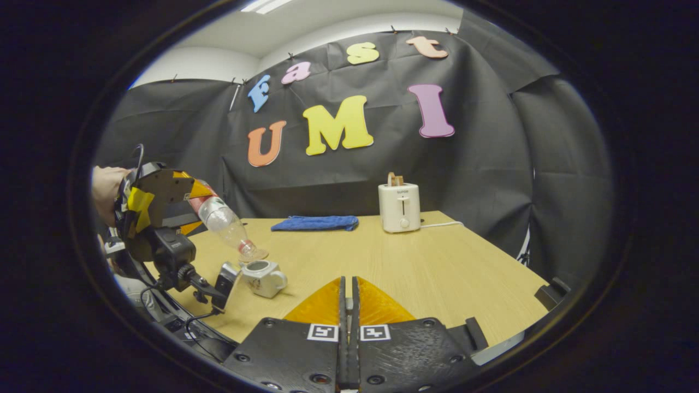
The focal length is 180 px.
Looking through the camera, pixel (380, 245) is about 45.7 centimeters away.
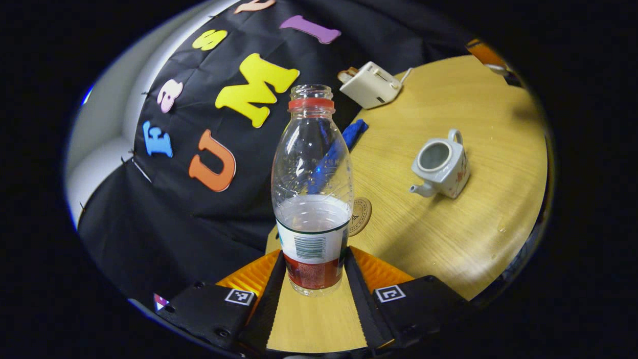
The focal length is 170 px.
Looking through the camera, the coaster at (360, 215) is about 26.6 centimeters away.
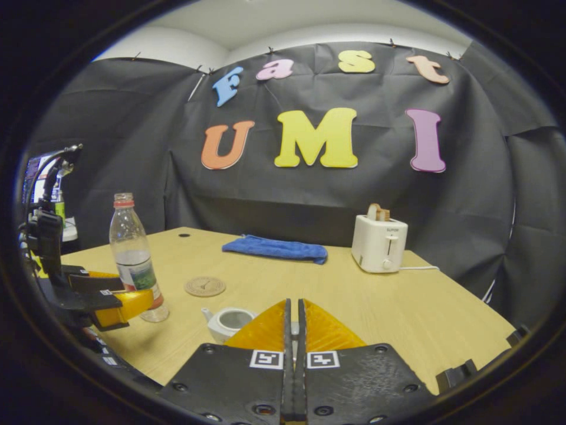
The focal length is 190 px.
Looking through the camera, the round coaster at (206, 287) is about 36.0 centimeters away.
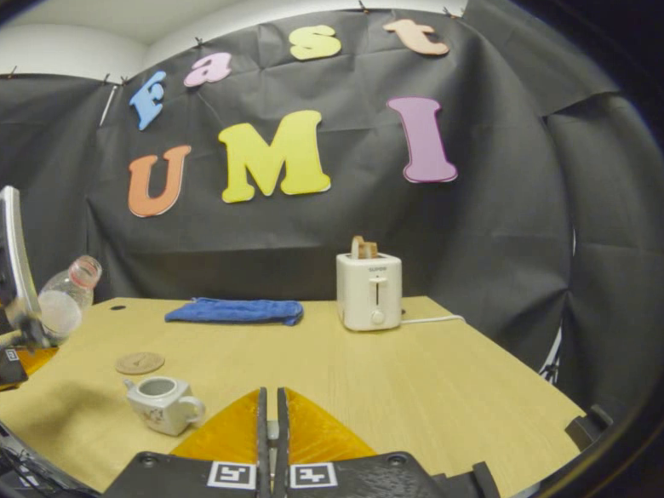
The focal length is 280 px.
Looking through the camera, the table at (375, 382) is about 33.4 centimeters away.
